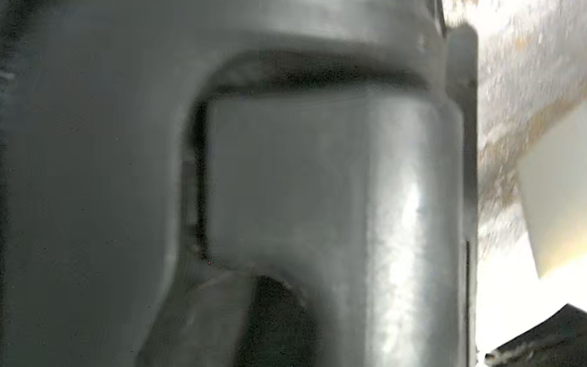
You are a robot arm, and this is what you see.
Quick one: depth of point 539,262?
about 0.073 m
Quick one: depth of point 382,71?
about 0.064 m
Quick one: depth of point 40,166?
about 0.069 m
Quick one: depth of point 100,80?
about 0.068 m
